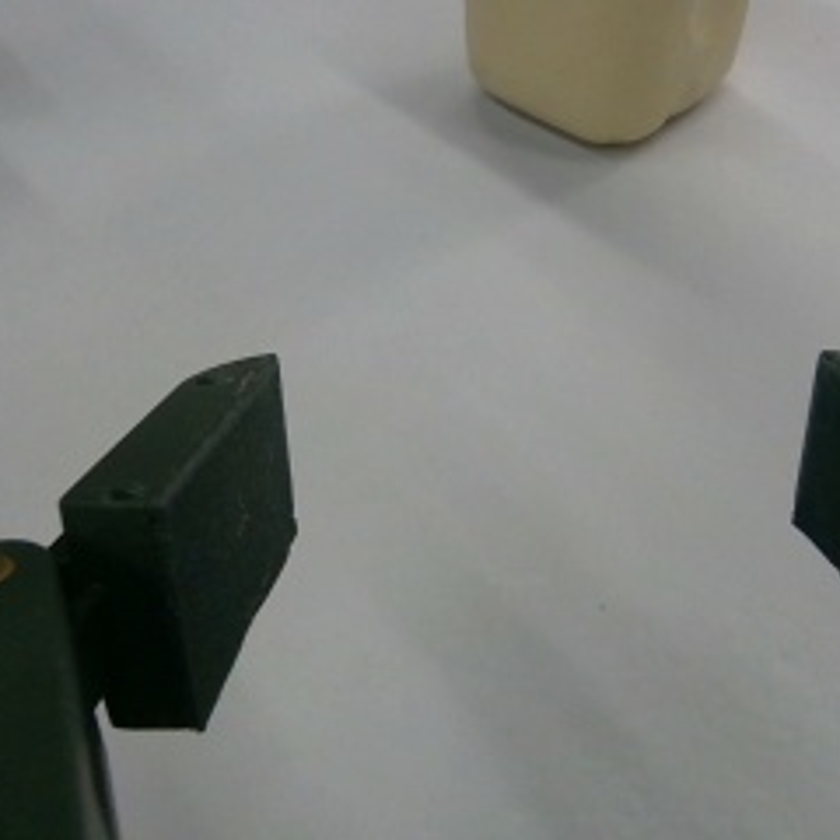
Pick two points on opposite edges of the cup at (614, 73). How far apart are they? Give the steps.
Actual span ~ 9.2 cm
Edges: (474, 73), (726, 73)
Span in pixels = 726 - 474 = 252 px
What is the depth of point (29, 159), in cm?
28.1
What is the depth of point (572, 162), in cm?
27.3
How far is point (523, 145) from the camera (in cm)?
28.0
